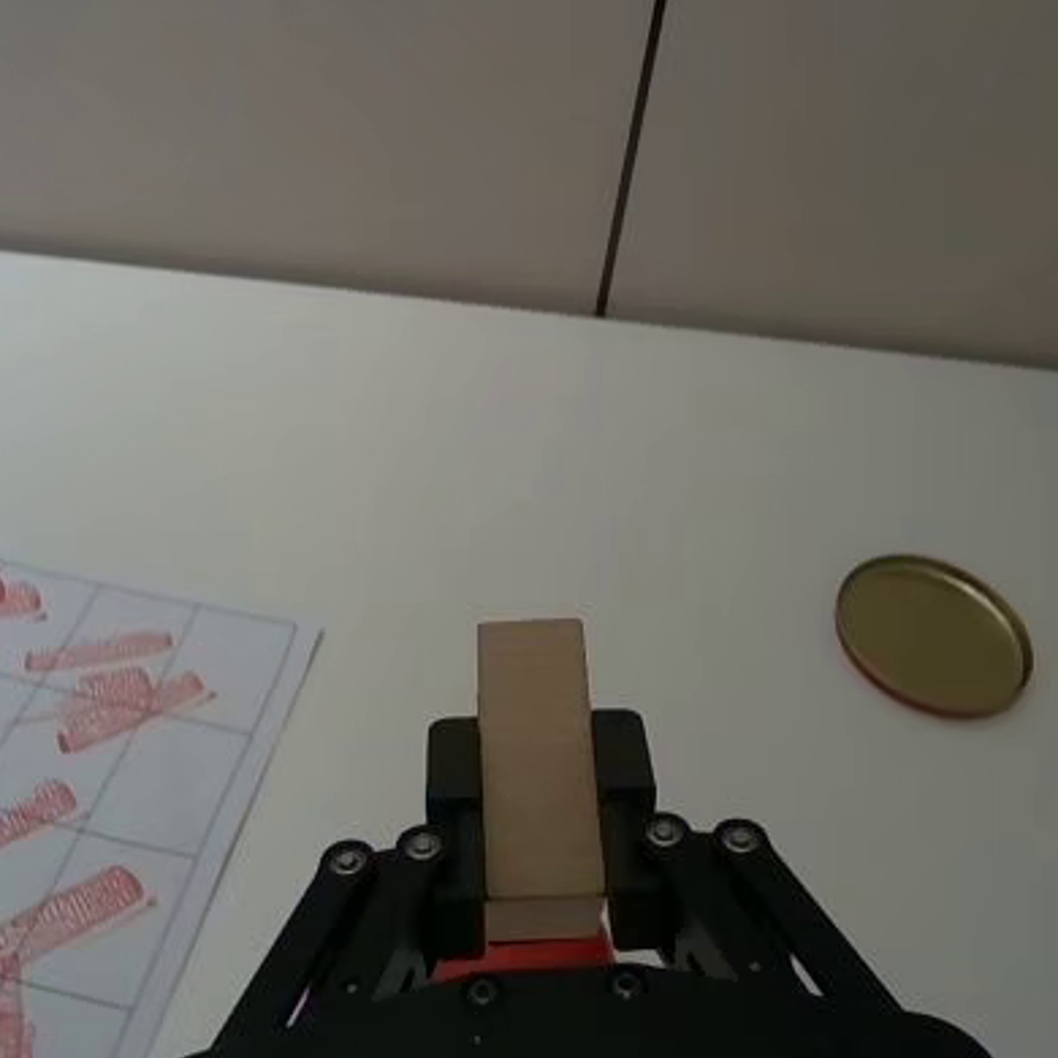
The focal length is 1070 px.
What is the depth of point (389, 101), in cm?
41.4
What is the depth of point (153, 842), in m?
0.28
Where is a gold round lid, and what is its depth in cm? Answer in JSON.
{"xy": [929, 633], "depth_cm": 36.7}
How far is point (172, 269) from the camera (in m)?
0.46
